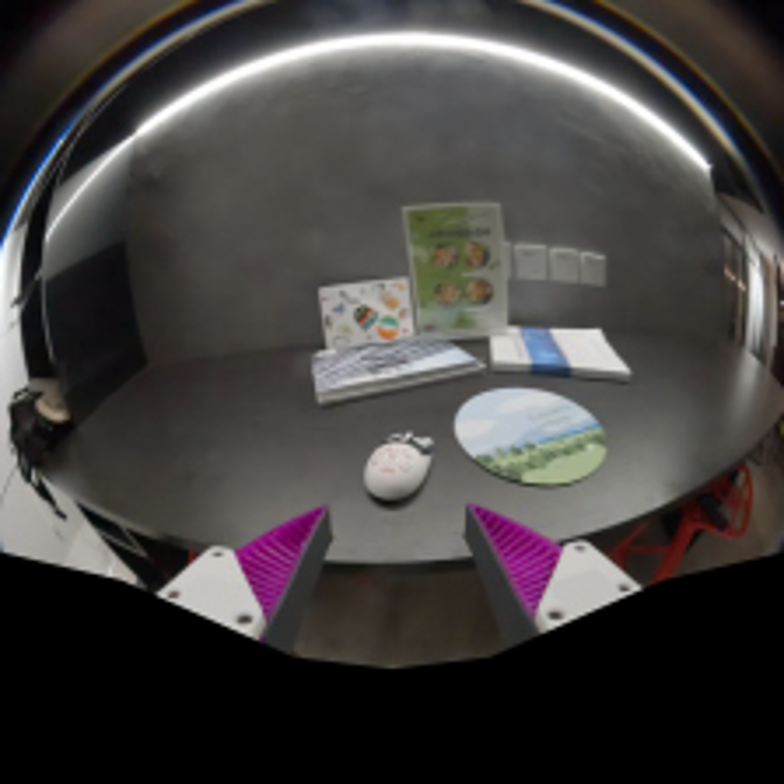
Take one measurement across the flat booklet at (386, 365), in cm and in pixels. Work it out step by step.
Physical size ≈ 31.1 cm
Opposite edges: (312, 380), (463, 350)
Size in pixels = √((463 - 312)² + (380 - 350)²) = 154 px
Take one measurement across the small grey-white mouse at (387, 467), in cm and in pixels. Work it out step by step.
Physical size ≈ 6.6 cm
Opposite edges: (365, 467), (428, 467)
Size in pixels = 428 - 365 = 63 px
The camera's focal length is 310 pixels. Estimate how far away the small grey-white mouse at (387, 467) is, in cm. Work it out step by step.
Distance from the camera = focal length × physical size / size in pixels = 310 × 6.6 / 63 = 32.5 cm
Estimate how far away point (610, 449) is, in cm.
32.4
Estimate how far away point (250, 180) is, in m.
0.58
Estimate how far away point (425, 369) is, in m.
0.54
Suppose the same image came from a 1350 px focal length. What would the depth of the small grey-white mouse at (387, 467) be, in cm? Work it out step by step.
Distance from the camera = focal length × physical size / size in pixels = 1350 × 6.6 / 63 = 141.4 cm
